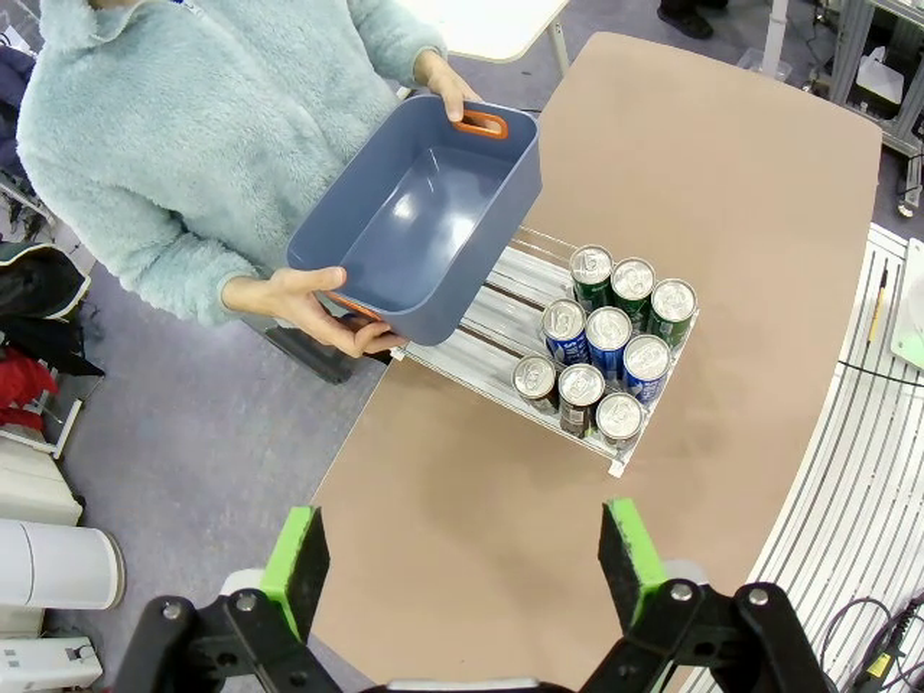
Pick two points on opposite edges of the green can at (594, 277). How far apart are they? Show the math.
Real size ≈ 3.9 cm
Edges: (573, 281), (609, 275)
Apparent size = sqrt((609 - 573)^2 + (281 - 275)^2) = 36 px
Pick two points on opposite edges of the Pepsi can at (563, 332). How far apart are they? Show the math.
Real size ≈ 4.6 cm
Edges: (543, 334), (584, 330)
Apparent size = sqrt((584 - 543)^2 + (334 - 330)^2) = 41 px
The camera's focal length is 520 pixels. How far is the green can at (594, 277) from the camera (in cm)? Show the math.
Depth = focal length * real size / apparent size = 520 * 3.9 / 36 = 56.3 cm
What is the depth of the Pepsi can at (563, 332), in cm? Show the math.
Depth = focal length * real size / apparent size = 520 * 4.6 / 41 = 58.3 cm
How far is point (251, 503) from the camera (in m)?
1.787
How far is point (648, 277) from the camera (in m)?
0.569
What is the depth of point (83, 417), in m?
2.229
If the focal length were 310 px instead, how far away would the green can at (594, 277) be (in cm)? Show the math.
Depth = focal length * real size / apparent size = 310 * 3.9 / 36 = 33.6 cm
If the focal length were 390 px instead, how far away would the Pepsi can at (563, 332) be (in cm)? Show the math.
Depth = focal length * real size / apparent size = 390 * 4.6 / 41 = 43.8 cm
